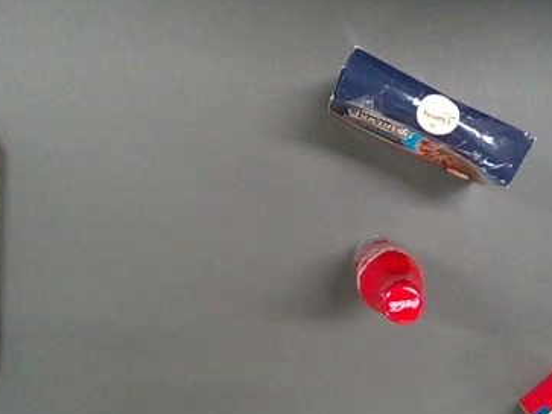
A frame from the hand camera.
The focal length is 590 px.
* **the red cap - width (millimetres):** 26
* **depth to the red cap (millimetres):** 392
